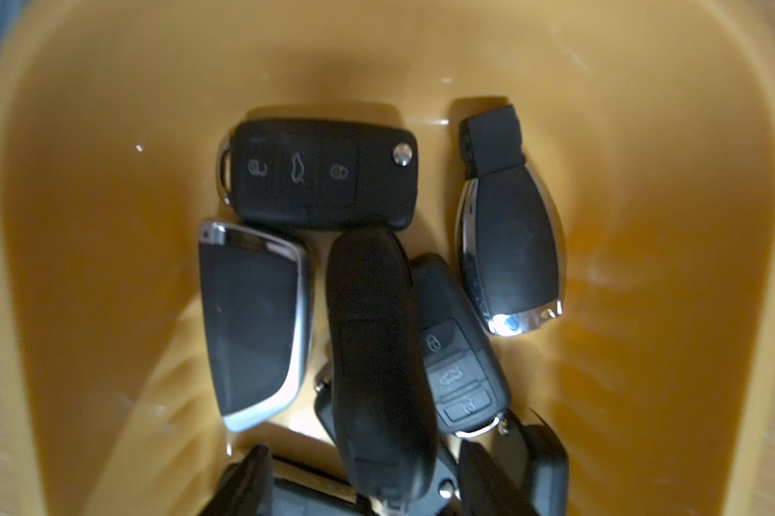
What lateral and vertical jog brings the TCP onto the line toward the storage box at (642, 229)? Roughly is fine.
=> Slide 9 centimetres to the right and 5 centimetres up.
What lateral and vertical jog brings the TCP onto the line toward the chrome-tipped fob at (509, 239)? Roughly is fine.
=> Slide 5 centimetres to the right and 4 centimetres up.
What lateral and vertical jog brings the TCP onto the line toward the silver-edged fob at (254, 326)? Roughly is fine.
=> Slide 4 centimetres to the left and 2 centimetres up.
What lateral and vertical jog brings the TCP onto the line toward the three-button flip key at (320, 172)? Roughly is fine.
=> Slide 1 centimetre to the left and 7 centimetres up.
Compute the distance along the gripper's forward axis from the finger tips to the chrome-tipped fob at (509, 239). Roughly is fine.
=> Roughly 5 centimetres.
whats the distance to the long black car key at (379, 356) from the gripper fingers
Roughly is fine.
=> Close to 3 centimetres.
Forward gap along the gripper's axis between gripper tips and the storage box at (642, 229)? Roughly is fine.
=> I'd say 3 centimetres.
